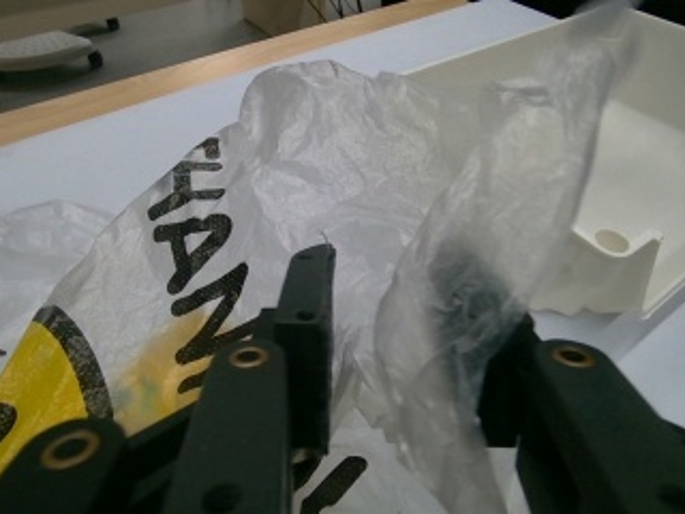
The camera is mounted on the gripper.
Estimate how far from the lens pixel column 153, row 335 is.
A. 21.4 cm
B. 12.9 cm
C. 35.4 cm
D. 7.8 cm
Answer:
B
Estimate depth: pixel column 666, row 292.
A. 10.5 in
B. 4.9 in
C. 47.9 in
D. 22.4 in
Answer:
A
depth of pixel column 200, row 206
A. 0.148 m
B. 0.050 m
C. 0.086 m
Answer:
A
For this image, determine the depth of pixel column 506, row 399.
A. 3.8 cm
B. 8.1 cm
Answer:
B
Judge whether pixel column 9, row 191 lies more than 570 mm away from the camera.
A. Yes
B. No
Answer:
B
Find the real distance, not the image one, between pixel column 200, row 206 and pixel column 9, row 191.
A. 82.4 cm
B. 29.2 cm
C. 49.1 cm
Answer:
B
